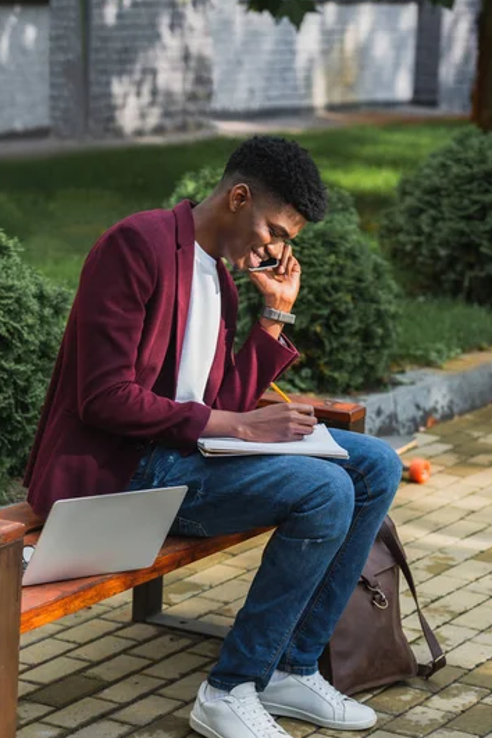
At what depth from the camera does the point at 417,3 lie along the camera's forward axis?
2945 cm

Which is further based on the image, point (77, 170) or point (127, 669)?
point (77, 170)

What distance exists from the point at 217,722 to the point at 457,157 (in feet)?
24.7

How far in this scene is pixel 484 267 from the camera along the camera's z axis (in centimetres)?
1211

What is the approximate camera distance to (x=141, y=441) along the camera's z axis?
526cm

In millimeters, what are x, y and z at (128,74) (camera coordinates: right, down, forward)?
(-1245, -3124, 22269)

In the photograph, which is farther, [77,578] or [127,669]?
[127,669]

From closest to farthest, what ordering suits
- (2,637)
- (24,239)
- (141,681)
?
(2,637), (141,681), (24,239)

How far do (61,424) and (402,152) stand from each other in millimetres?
16241

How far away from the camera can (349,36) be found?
2781cm

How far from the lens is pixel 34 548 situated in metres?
5.05

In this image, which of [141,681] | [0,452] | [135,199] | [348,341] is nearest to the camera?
[141,681]

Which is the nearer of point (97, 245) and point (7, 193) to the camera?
point (97, 245)

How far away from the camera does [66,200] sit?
627 inches

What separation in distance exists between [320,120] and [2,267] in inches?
747

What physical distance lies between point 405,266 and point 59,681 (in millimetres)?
7368

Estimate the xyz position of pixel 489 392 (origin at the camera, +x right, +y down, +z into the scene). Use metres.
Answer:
(1.22, 0.12, 10.46)

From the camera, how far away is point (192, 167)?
1854 cm

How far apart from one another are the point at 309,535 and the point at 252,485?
7.4 inches

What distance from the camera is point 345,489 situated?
17.1 ft

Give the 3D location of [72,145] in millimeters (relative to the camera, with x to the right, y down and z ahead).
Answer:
(-1749, -2262, 21229)

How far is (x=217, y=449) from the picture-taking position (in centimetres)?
514

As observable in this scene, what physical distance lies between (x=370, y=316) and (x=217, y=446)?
4144 mm
